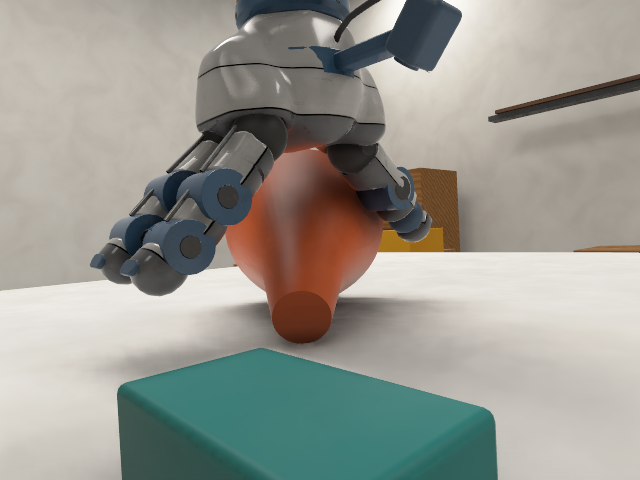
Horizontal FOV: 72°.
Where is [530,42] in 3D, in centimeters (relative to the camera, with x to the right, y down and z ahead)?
(177.5, -166.6, 373.2)

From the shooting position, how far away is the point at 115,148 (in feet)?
13.443

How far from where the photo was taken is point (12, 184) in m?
3.571

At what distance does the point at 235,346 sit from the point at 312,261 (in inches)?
2.05

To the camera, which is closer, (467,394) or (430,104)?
(467,394)

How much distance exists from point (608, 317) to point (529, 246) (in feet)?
13.036

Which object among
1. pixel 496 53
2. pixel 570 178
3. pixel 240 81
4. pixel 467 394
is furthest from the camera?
pixel 496 53

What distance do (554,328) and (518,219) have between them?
4.035m

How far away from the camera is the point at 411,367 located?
6.11 inches

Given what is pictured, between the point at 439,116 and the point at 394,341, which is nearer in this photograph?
the point at 394,341

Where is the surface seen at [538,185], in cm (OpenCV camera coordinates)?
(184.7, -46.1, 374.2)

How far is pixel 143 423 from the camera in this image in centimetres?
7.5

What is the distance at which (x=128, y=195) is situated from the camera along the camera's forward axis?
13.665 feet

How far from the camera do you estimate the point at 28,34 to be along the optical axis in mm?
3665

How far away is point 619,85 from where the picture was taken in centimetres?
295.1

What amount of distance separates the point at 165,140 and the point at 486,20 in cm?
323.3

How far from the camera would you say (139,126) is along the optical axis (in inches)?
167.15

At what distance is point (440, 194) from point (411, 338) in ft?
12.452

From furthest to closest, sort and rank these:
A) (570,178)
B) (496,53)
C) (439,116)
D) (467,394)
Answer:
(439,116) > (496,53) > (570,178) > (467,394)

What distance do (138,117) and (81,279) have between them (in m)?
1.601

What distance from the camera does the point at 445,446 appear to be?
5.6 centimetres

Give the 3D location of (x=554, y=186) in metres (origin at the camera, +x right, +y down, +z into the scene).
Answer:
(1.932, -0.441, 3.646)

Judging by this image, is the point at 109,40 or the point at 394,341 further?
the point at 109,40
